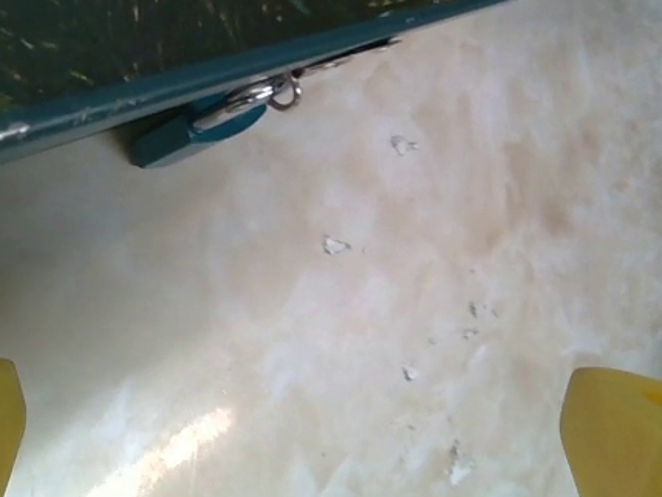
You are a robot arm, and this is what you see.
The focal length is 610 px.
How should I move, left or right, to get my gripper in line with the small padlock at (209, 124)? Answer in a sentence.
The lateral correction needed for the small padlock at (209, 124) is to the left.
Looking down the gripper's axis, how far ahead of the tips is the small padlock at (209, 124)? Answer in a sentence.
The forward offset of the small padlock at (209, 124) from the gripper's fingertips along the gripper's pointing direction is 5.0 centimeters.
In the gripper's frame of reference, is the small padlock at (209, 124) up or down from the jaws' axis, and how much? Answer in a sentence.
The up/down move of the end effector in its own frame that lines it up with the small padlock at (209, 124) is 2.5 centimeters up.
